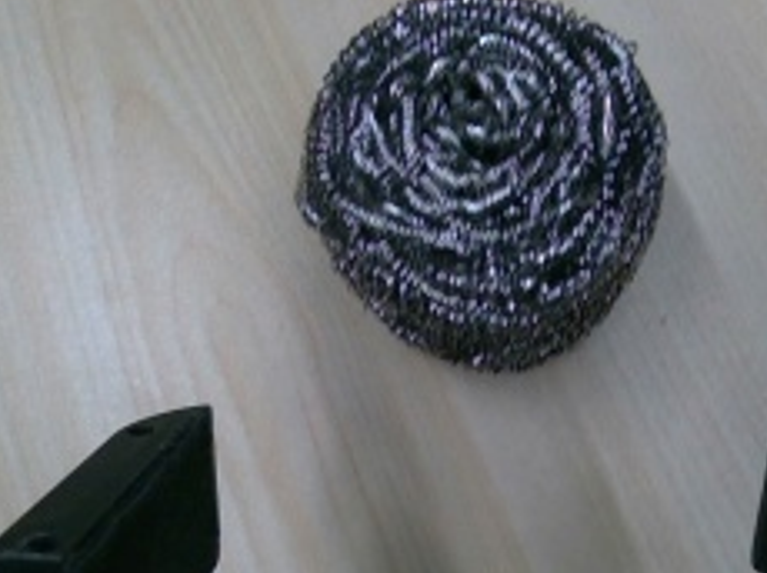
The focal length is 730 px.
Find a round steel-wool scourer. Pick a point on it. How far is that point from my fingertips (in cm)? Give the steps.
Where the fingertips would meet: pixel (472, 448), depth ≈ 11.2 cm
Round steel-wool scourer: pixel (485, 168), depth ≈ 10.4 cm
Ahead = object depth - fingertip depth = 10.4 - 11.2 = -0.8 cm
Right of the fingertips ≈ 0.1 cm
Down from the fingertips ≈ -4.1 cm
Straight-line distance = √(ahead² + right² + down²) = √((-0.8)² + 0.1² + (-4.1)²) = 4.2 cm
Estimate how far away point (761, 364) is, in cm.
13.8
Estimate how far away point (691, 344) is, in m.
0.139
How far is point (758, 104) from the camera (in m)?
0.145
